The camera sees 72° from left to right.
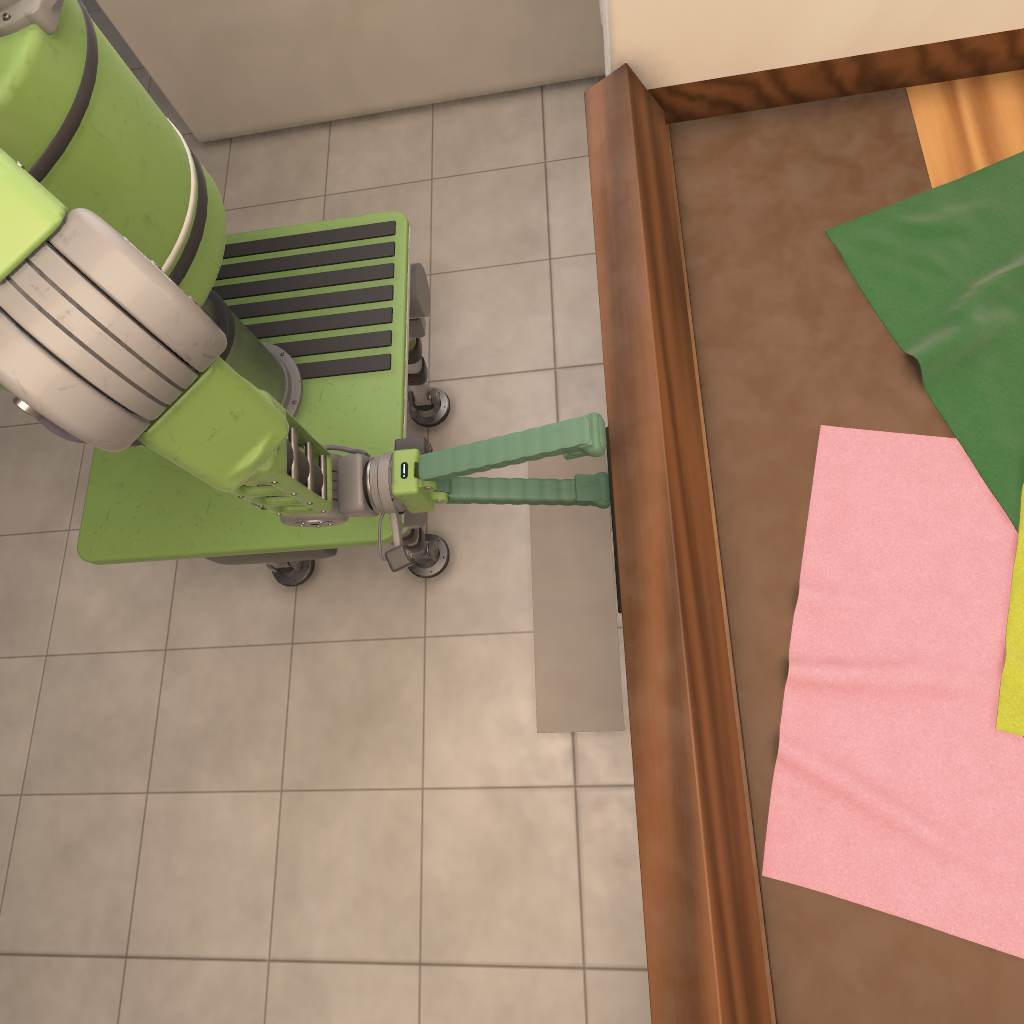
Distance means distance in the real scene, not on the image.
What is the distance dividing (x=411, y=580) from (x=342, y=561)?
0.554 feet

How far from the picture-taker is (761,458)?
2.417 feet

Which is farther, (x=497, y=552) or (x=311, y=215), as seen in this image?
(x=311, y=215)

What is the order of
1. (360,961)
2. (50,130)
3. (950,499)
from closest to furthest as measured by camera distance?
1. (50,130)
2. (950,499)
3. (360,961)

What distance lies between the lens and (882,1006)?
57.9cm

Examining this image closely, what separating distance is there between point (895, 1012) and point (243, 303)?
1232 mm

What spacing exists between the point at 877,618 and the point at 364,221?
987mm

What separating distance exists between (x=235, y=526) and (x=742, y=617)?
73.8 cm

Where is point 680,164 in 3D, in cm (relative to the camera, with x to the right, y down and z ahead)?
(20.7, -42.7, 86.7)

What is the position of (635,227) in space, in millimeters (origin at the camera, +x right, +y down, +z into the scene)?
(130, -299, 742)

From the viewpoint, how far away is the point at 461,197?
1.823m

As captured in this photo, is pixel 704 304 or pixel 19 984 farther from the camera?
pixel 19 984

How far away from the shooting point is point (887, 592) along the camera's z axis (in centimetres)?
67.5

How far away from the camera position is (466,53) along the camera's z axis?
1792 millimetres

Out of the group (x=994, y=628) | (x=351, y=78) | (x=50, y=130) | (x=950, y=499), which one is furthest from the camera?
(x=351, y=78)

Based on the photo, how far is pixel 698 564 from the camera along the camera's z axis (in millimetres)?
658

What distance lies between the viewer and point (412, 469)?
2.446 feet

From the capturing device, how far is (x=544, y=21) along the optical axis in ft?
5.633

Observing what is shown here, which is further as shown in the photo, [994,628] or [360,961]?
[360,961]

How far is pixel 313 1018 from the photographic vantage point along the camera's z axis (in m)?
1.298

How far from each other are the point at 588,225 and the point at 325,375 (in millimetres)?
929

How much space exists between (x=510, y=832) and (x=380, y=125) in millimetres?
1819

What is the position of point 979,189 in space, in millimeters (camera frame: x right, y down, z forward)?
(524, -362, 790)
